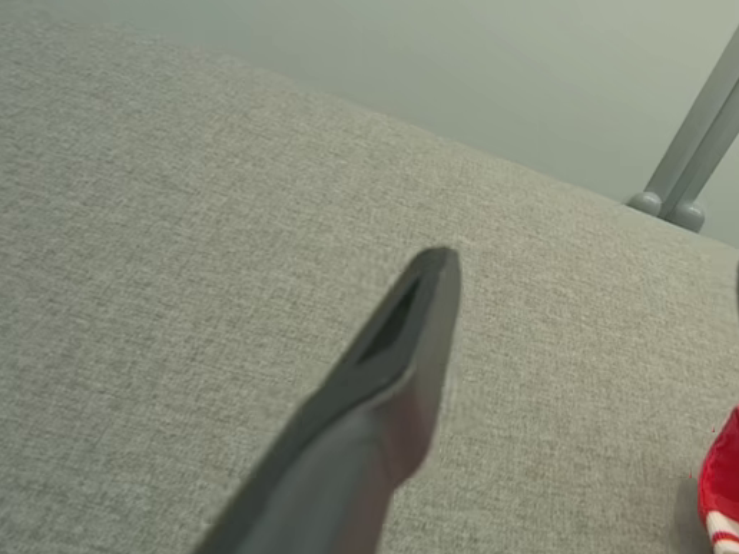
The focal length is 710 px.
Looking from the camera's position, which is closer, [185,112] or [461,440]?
[461,440]

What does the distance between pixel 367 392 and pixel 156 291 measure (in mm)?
189

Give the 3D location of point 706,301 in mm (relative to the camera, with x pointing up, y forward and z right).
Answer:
(-14, 343, 176)

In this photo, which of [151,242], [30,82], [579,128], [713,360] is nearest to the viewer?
[151,242]

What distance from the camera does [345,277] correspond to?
0.282 m

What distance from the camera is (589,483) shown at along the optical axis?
0.231 m

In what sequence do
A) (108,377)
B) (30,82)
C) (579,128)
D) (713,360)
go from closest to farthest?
(108,377), (713,360), (30,82), (579,128)

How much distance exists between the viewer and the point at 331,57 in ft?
2.329

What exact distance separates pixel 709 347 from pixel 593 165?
0.452 m

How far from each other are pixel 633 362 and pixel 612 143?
1.569 ft

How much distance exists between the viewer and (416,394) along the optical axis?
83 millimetres

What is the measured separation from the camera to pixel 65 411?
8.53 inches

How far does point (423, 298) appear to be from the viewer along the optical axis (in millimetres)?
93

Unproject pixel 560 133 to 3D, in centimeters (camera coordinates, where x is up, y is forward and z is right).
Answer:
(15.2, 70.9, 19.7)

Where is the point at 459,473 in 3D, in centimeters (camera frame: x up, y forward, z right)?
(-6.2, 22.5, 2.8)

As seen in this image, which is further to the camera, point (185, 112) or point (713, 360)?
point (185, 112)

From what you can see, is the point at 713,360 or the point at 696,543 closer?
the point at 696,543

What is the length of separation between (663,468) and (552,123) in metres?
0.524

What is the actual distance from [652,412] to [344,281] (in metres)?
0.131

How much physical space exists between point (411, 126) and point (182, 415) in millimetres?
250

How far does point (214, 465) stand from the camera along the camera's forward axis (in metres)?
0.212

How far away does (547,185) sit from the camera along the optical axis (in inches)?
16.36

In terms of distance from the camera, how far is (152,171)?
0.306 meters
